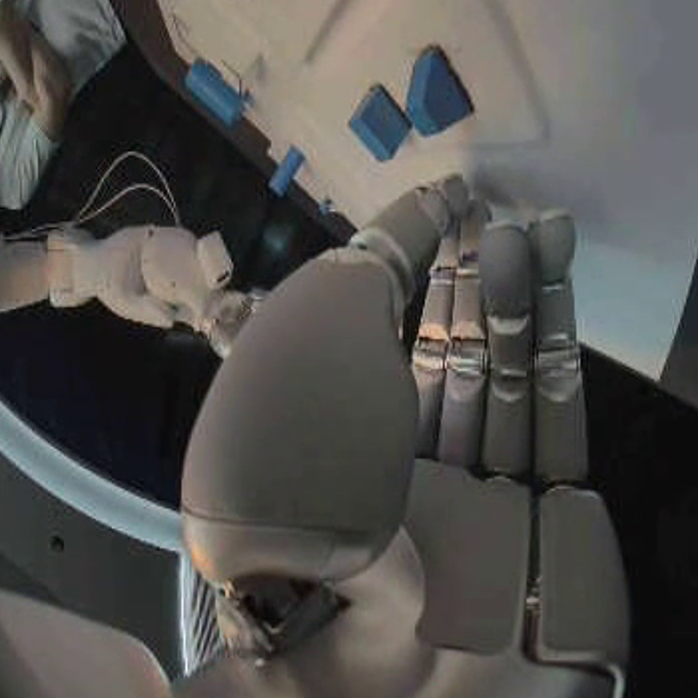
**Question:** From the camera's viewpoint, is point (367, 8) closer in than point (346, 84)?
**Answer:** yes

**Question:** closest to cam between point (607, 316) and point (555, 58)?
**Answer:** The closer one is point (555, 58).

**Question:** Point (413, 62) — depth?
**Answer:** Around 2.5 inches.

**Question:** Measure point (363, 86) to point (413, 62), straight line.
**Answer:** That's roughly 1.4 inches.

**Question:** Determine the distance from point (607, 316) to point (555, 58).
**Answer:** Around 4.9 inches.

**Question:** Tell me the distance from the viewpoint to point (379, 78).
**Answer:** 3.2 inches or so.

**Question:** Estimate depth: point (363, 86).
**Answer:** That's 3.6 inches.

